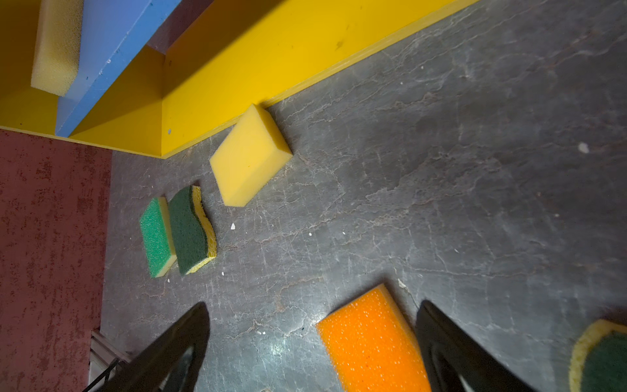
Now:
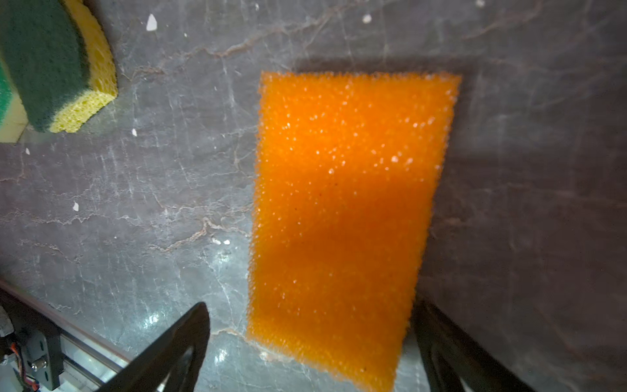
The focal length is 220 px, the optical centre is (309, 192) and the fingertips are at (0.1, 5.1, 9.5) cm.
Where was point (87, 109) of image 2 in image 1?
[203, 263]
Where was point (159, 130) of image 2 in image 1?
[234, 273]
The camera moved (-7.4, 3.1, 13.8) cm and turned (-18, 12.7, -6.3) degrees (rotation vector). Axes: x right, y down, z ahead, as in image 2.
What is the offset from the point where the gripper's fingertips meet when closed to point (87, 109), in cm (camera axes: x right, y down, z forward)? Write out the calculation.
Match in image 1: (203, 263)
Lens distortion: small, but non-square pixels can throw off triangulation
Estimated depth ≈ 14.9 cm
Right of the camera ≈ -15.1 cm
Down from the camera ≈ -5.2 cm
Offset = (right, down, depth) - fingertips = (-15.1, -5.2, 14.9) - (0.1, 5.1, 9.5) = (-15.2, -10.3, 5.4) cm
Would closing now pinch that exact spot? no
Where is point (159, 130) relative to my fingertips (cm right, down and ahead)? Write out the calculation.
Match in image 1: (234, 273)
Lens distortion: small, but non-square pixels can throw off triangulation
Estimated depth ≈ 13.9 cm
Right of the camera ≈ -9.5 cm
Down from the camera ≈ -3.6 cm
Offset = (right, down, depth) - fingertips = (-9.5, -3.6, 13.9) - (0.1, 5.1, 9.5) = (-9.6, -8.7, 4.4) cm
Would closing now pinch that exact spot? no
